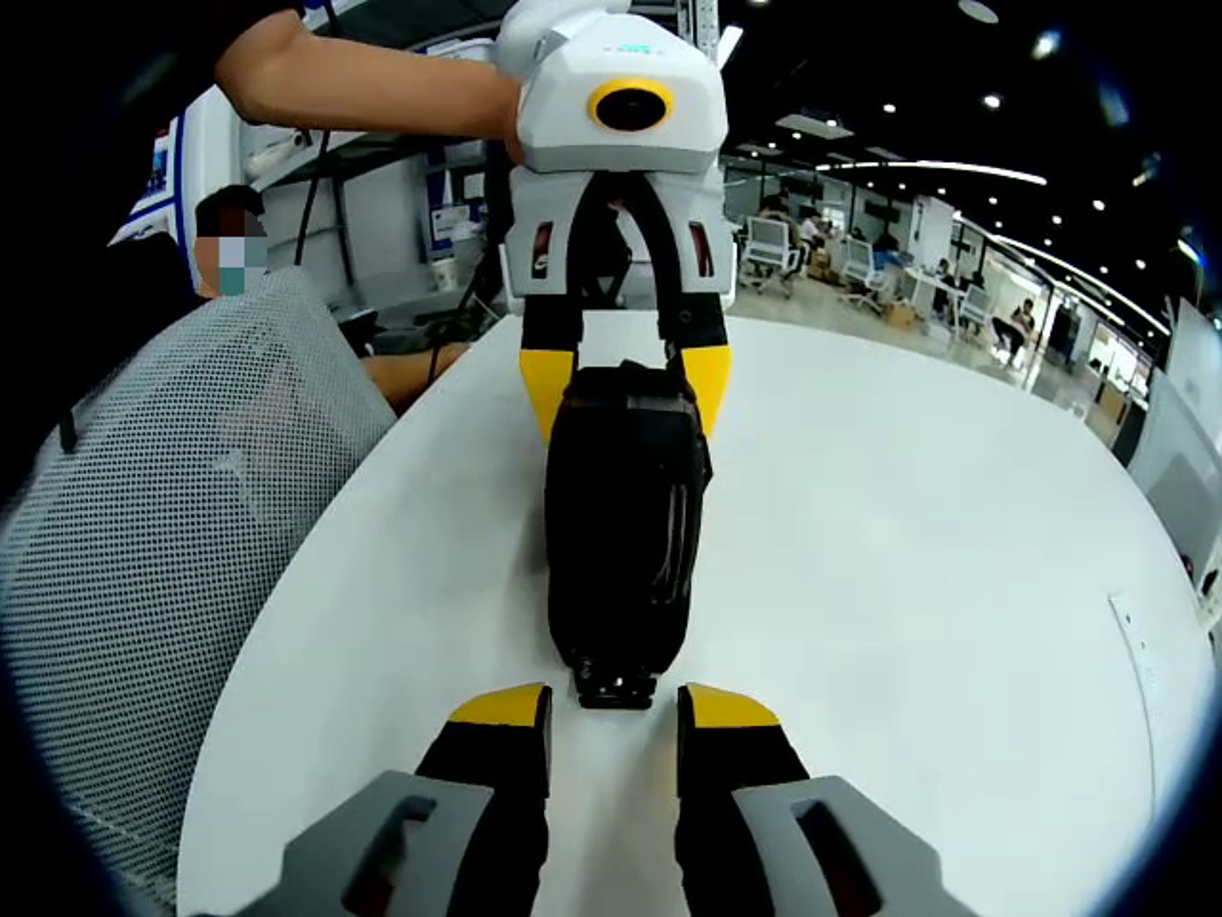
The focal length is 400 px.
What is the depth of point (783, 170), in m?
3.686
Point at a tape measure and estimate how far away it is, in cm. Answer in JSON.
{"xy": [621, 509], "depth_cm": 11.2}
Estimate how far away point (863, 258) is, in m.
3.395
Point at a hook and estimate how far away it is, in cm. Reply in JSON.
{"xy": [617, 686], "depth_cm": 12.2}
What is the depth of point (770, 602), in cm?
15.8
